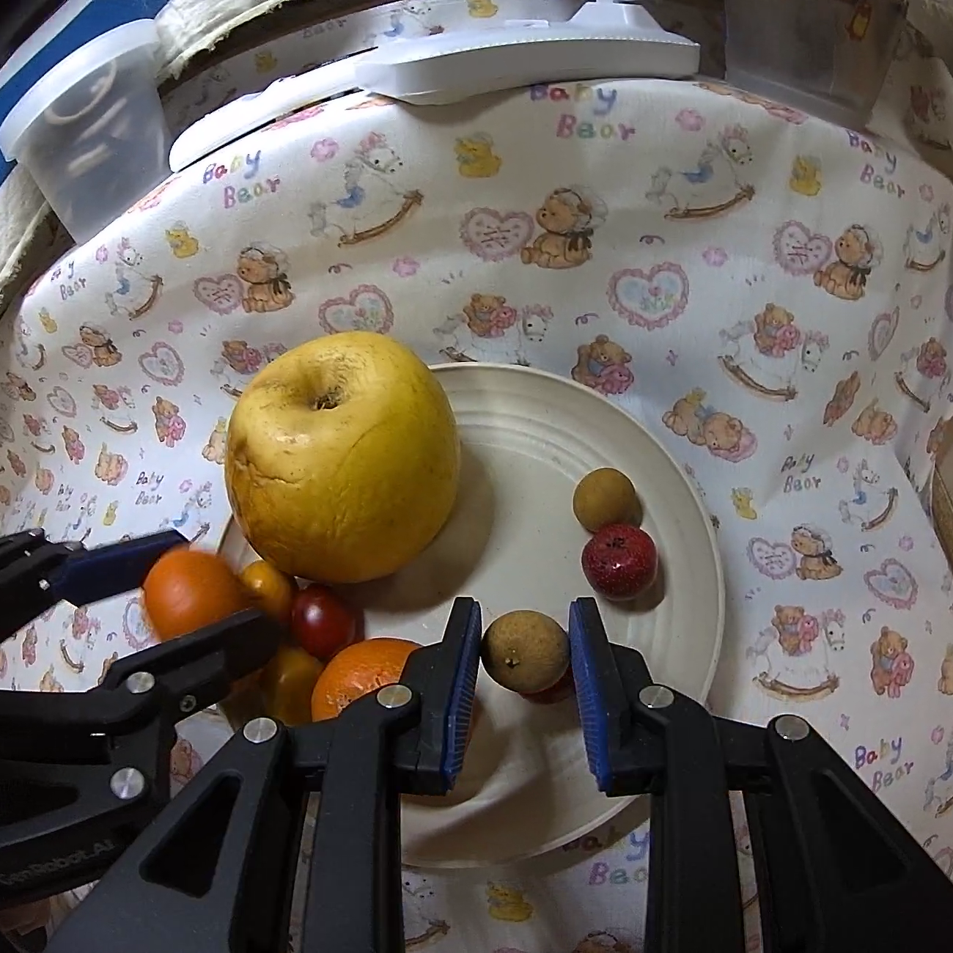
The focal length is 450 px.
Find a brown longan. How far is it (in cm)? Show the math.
Position in the image: (604, 499)
Edges: (572, 504), (637, 494)
Apparent size = √((637 - 572)² + (504 - 494)²) = 66 px
Actual size ≈ 2.5 cm
Distance from the camera = focal length · actual size / apparent size = 450 · 2.5 / 66 = 17.0 cm
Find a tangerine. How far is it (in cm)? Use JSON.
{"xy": [363, 677], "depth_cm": 11.4}
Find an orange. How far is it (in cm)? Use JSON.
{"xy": [191, 590], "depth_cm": 10.5}
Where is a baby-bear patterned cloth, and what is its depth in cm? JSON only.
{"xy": [781, 366], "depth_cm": 17.8}
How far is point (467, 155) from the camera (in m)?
0.125
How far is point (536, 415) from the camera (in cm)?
19.3
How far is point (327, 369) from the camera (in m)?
0.134
